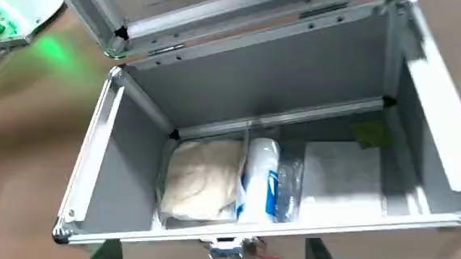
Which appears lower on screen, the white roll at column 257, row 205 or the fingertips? The fingertips.
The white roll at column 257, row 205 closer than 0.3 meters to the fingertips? Yes.
